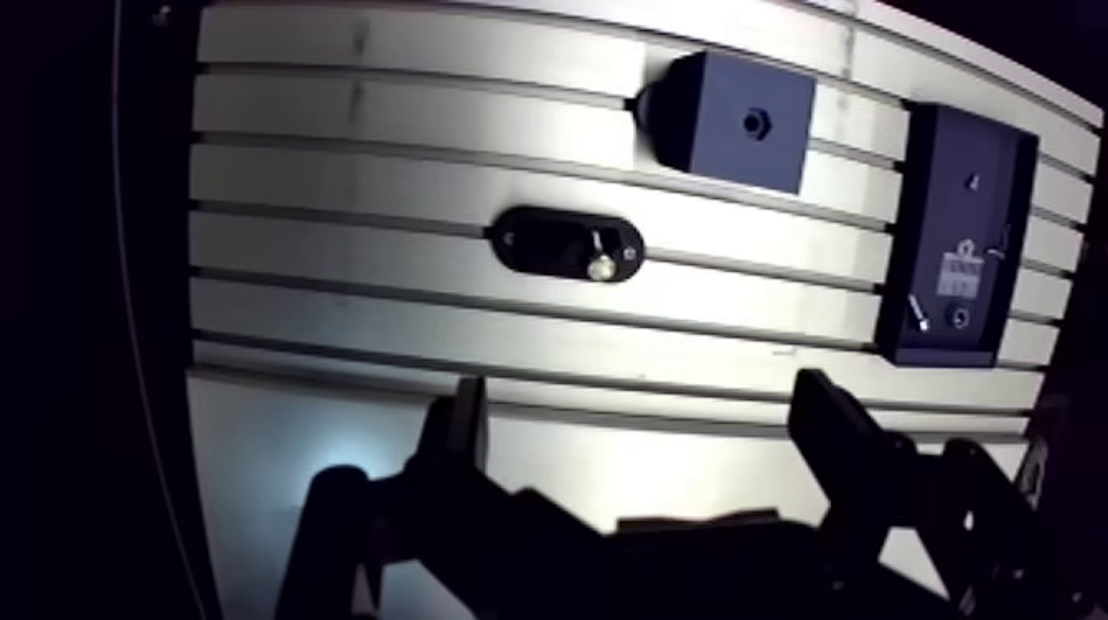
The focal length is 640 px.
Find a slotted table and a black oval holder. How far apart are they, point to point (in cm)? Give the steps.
Slotted table: at (381, 322), depth ≈ 44.4 cm
Black oval holder: at (553, 239), depth ≈ 41.8 cm
Offset across the image ≈ 13.3 cm
Depth offset = 44.4 - 41.8 = 2.6 cm
Distance = √(offset across the image² + depth offset²) = √(13.3² + 2.6²) = 13.6 cm
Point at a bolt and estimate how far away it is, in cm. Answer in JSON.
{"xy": [605, 264], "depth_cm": 39.1}
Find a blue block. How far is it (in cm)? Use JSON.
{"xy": [727, 117], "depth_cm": 34.3}
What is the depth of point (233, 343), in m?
0.445
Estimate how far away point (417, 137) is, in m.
0.406
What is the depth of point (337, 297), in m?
0.437
